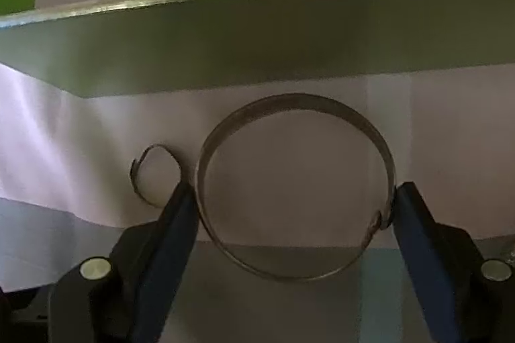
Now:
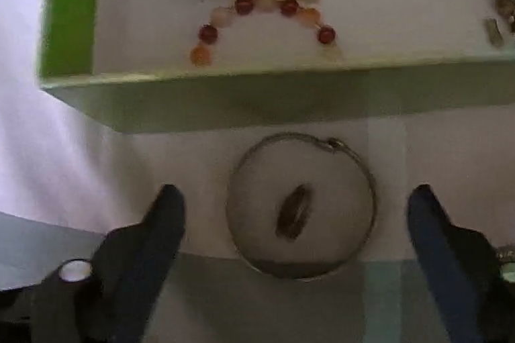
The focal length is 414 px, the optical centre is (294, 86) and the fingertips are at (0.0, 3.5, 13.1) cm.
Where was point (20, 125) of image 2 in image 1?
out of view
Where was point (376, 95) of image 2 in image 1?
[378, 42]
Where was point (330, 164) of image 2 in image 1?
[321, 134]
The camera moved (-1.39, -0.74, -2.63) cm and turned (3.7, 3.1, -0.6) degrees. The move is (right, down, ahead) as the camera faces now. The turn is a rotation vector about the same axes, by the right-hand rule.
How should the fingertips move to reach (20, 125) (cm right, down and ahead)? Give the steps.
Same point in image 1: out of view, so can't triangulate
Depth by eye ≈ 15.2 cm
Right of the camera ≈ -12.0 cm
Down from the camera ≈ 1.7 cm
Offset = (right, down, depth) - fingertips = (-12.0, 1.7, 15.2) - (0.0, 3.5, 13.1) = (-12.0, -1.8, 2.1) cm
Would closing now pinch that exact spot? no
